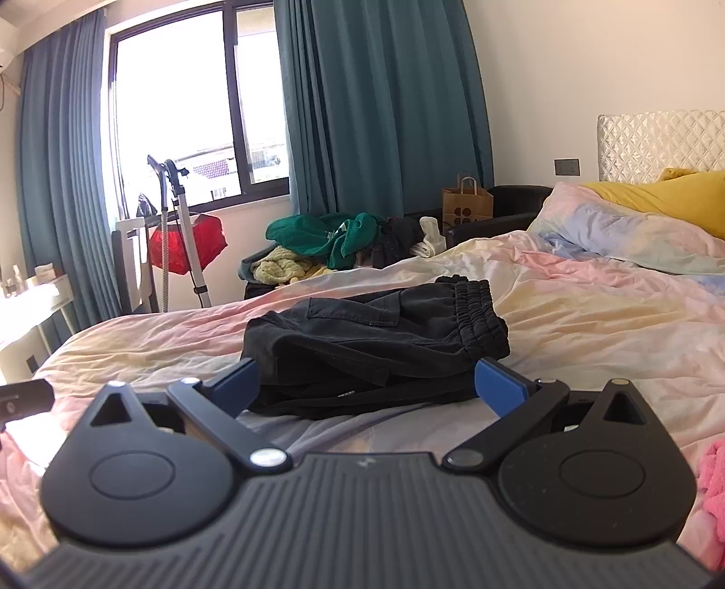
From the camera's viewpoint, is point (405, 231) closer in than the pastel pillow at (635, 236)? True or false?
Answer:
False.
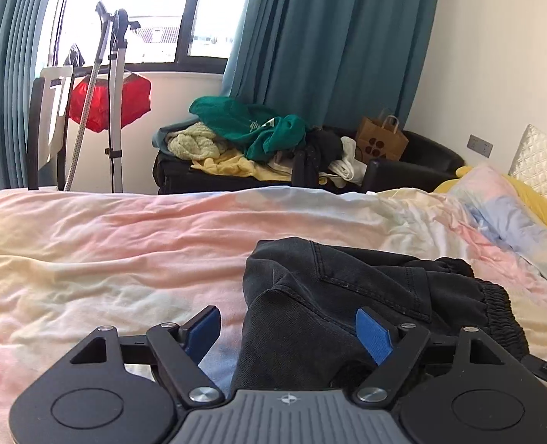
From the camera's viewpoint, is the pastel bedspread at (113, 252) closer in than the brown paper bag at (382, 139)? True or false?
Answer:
True.
